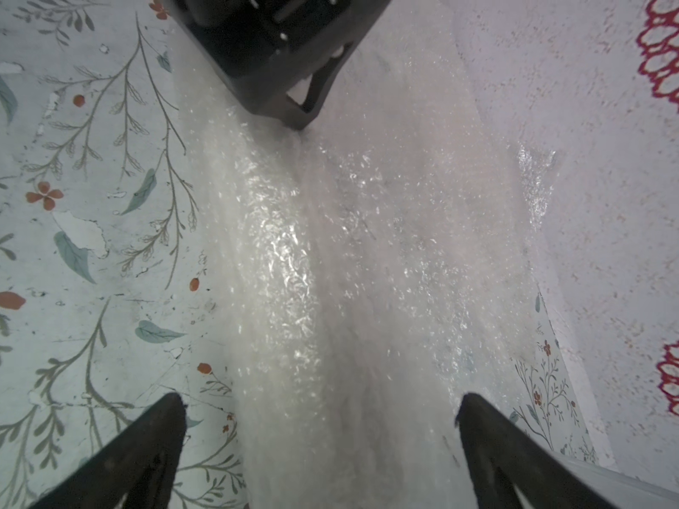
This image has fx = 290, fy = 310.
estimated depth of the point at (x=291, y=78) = 98 millimetres
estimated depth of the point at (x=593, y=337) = 441 millimetres
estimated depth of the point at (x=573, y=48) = 408 millimetres
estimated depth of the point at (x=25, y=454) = 126 millimetres
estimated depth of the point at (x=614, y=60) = 381 millimetres
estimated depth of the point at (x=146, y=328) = 163 millimetres
